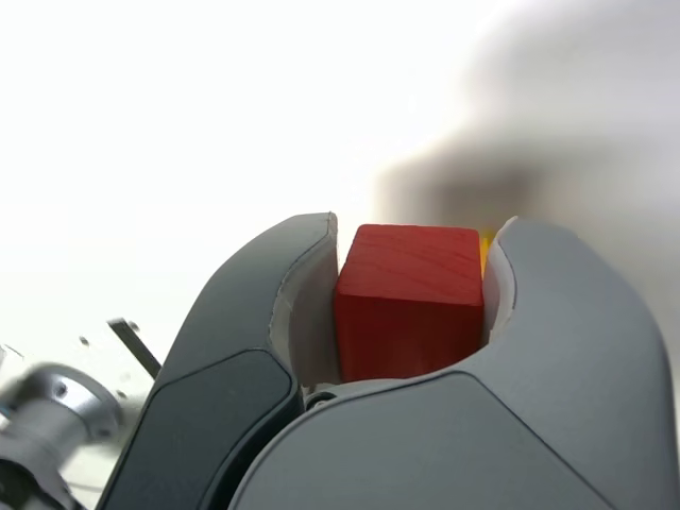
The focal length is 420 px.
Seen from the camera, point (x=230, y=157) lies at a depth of 242 mm.
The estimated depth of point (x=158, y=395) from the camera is 70 mm.
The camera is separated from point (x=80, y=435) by 385 mm.
